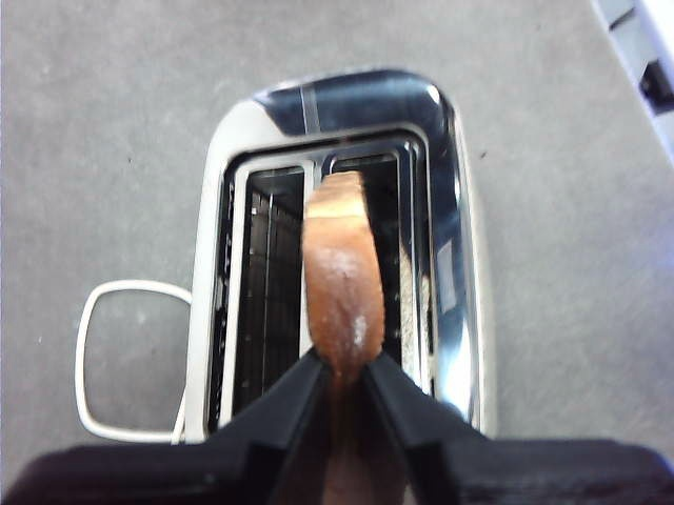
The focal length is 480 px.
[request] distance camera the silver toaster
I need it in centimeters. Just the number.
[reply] 26.6
